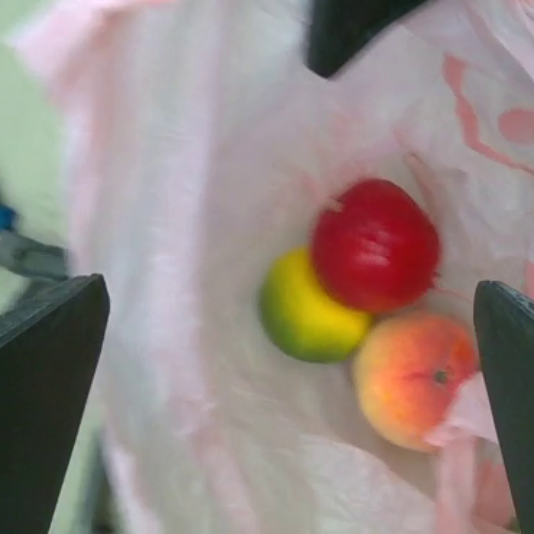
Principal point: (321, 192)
Q: Find the smooth peach in the camera frame (x right, y down, z forward) and report its coordinates in millimetres.
A: (53, 94, 346)
